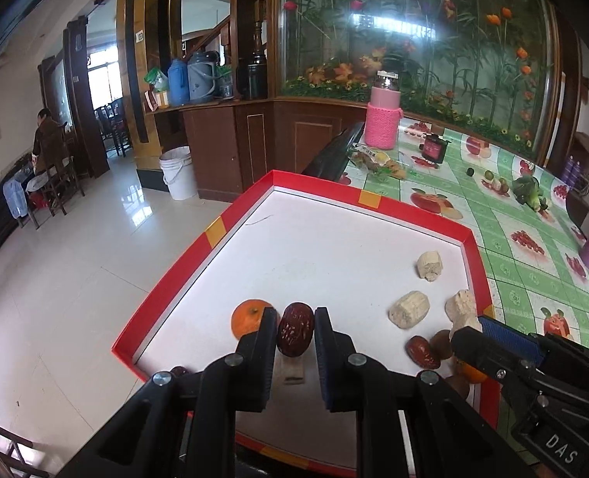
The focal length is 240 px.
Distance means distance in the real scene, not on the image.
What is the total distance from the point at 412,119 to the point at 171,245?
4.610 feet

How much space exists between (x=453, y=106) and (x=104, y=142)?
4647 millimetres

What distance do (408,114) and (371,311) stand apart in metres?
1.320

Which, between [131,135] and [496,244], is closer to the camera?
[496,244]

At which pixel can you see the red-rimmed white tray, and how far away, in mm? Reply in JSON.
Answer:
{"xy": [239, 207], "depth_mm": 240}

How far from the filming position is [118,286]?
108.8cm

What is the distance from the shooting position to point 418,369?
0.453 feet

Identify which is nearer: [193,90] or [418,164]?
[418,164]

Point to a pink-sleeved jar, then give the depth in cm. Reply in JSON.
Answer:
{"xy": [382, 120], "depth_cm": 45.4}

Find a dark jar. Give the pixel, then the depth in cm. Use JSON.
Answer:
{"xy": [433, 147], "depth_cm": 45.6}

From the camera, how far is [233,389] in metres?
0.065

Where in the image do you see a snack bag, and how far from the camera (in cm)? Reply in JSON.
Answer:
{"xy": [375, 161], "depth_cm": 35.7}

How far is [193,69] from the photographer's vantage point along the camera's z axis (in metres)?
1.089

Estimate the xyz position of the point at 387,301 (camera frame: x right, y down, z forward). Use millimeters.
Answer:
(78, 52, 185)

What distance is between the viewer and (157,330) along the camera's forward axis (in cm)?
15.1

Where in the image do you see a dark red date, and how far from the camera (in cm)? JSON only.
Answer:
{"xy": [295, 329], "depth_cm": 11.1}

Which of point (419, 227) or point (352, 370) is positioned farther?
point (419, 227)

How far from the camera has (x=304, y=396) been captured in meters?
0.126

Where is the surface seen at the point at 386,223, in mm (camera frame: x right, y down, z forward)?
(107, -19, 265)

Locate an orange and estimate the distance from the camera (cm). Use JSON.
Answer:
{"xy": [248, 316], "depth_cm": 13.6}

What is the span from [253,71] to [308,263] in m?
1.387

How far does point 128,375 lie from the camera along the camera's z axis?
0.721 metres

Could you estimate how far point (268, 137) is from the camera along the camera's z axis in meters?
1.431
